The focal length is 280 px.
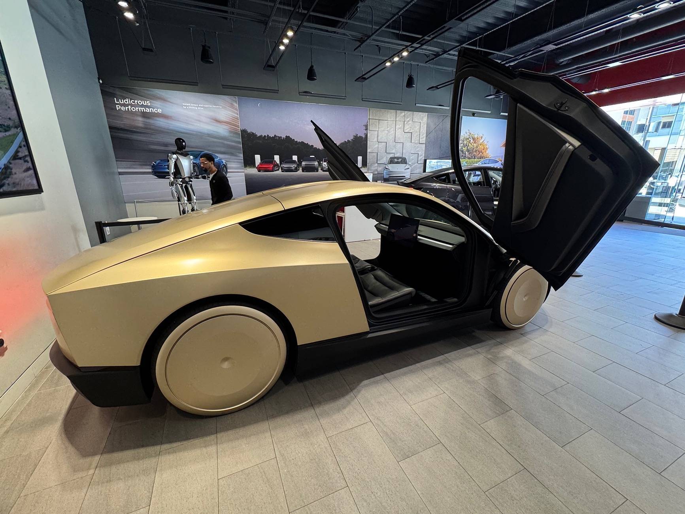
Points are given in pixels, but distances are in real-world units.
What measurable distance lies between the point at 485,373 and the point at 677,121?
9331mm

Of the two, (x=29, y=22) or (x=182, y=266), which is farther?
(x=29, y=22)

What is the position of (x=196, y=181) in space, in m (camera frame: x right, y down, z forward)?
(-3.25, -1.67, 6.28)

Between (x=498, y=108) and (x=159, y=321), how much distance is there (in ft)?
36.7

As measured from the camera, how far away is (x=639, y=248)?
5070 millimetres

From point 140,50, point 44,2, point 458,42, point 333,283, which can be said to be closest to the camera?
point 333,283

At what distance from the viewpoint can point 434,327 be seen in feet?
6.43

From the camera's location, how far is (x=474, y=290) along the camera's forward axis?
208cm

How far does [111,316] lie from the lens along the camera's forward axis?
1192 mm

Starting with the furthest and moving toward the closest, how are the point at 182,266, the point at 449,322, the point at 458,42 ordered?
the point at 458,42 → the point at 449,322 → the point at 182,266

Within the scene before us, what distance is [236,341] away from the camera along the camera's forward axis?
1409 mm

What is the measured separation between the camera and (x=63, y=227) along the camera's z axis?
2385mm

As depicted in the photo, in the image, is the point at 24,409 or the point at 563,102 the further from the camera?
the point at 24,409

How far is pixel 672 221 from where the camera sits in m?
6.92

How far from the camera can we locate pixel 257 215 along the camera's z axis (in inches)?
57.2

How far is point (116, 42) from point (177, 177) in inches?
114

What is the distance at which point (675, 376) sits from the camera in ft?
6.06

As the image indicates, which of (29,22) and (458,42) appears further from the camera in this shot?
(458,42)

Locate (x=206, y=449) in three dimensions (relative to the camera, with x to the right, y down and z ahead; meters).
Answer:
(-0.65, 0.92, 1.35)

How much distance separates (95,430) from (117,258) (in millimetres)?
943

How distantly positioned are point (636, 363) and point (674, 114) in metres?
8.47

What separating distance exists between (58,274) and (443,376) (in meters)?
2.13

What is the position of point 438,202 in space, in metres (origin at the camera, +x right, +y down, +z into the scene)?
(0.63, -0.36, 1.88)
